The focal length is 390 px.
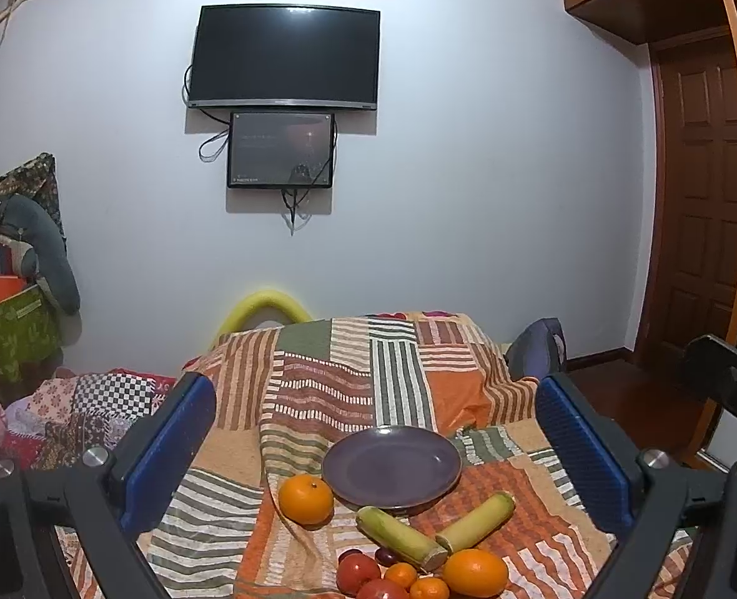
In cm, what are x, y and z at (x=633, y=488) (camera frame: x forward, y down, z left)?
(6.6, 4.6, -6.1)

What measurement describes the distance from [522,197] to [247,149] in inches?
48.50

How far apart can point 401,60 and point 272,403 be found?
1.421m

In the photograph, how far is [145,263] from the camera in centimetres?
136.7

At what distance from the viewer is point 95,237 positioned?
1281mm

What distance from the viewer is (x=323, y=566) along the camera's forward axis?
0.333m

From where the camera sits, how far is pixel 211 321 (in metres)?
1.494

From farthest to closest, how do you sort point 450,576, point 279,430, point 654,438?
point 654,438 > point 279,430 > point 450,576

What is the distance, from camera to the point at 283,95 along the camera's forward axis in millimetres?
1252

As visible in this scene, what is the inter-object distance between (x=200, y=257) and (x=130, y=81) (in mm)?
806

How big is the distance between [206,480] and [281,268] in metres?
1.131

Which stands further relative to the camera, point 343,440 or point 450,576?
point 343,440

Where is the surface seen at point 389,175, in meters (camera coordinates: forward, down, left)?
(1.496, -0.501, -0.084)

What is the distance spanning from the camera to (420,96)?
1.431 metres

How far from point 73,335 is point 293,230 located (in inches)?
44.85

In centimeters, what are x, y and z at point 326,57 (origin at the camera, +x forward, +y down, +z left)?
(124.5, -91.4, 16.6)

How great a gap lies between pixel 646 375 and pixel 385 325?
2002 millimetres

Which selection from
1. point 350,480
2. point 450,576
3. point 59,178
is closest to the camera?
point 450,576

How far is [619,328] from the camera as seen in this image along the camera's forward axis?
81.87 inches

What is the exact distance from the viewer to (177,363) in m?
1.504

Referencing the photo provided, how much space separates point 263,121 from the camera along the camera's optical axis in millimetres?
1257

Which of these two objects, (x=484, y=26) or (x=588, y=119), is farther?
(x=588, y=119)

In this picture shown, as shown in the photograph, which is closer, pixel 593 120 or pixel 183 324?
pixel 183 324
